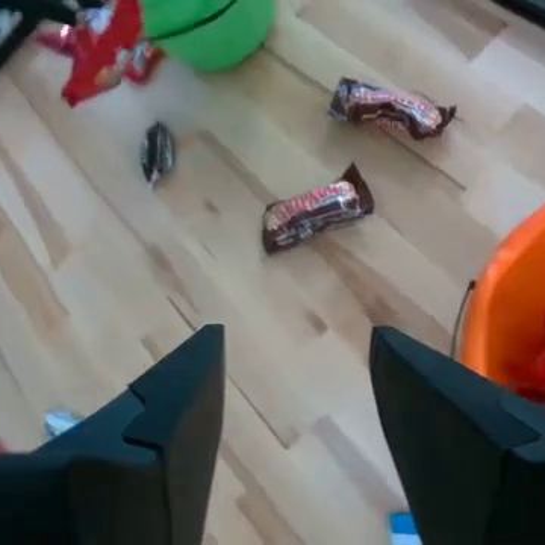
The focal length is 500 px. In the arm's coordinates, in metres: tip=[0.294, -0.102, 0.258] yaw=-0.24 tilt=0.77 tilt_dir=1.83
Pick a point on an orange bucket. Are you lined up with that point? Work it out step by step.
Orange bucket: pixel (539, 273)
Spot straight below the gripper: (440, 399)
Offset right in the picture ≈ 0.064 m
Offset up in the picture ≈ 0.058 m
Picture right, in the arm's axes = (cos(yaw), sin(yaw)) = (cos(-0.24), sin(-0.24)) = (0.971, -0.238)
Picture up, in the arm's axes = (-sin(yaw), cos(yaw)) = (0.238, 0.971)
Move = offset right × picture right + offset up × picture up = 0.064 × (0.971, -0.238) + 0.058 × (0.238, 0.971) = (0.076, 0.041) m
Target = tip + move = (0.294, -0.102) + (0.076, 0.041) = (0.370, -0.061) m
Distance to move = √(0.076² + 0.041²) = 0.086 m
Lined up (within 0.02 m)? 0.086 ≥ 0.02, so no
